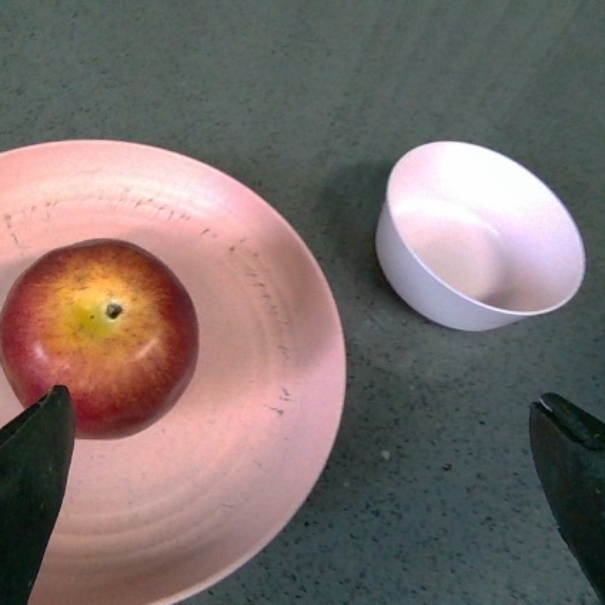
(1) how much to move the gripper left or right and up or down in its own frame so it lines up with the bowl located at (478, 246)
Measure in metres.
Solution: Right by 0.138 m, then down by 0.085 m
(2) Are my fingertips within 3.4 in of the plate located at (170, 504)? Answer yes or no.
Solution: No
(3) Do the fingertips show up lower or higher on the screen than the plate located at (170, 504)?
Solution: Higher
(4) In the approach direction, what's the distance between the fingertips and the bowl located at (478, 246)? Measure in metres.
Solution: 0.247 m
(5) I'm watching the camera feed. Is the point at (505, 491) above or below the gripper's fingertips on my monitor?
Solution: Below
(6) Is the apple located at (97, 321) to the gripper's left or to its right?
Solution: Left
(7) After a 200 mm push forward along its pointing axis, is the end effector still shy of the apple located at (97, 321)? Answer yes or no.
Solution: No
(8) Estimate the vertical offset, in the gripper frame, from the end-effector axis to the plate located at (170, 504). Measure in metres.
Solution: Down by 0.127 m
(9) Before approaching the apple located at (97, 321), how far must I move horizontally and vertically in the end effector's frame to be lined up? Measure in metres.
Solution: Left by 0.061 m, then down by 0.040 m
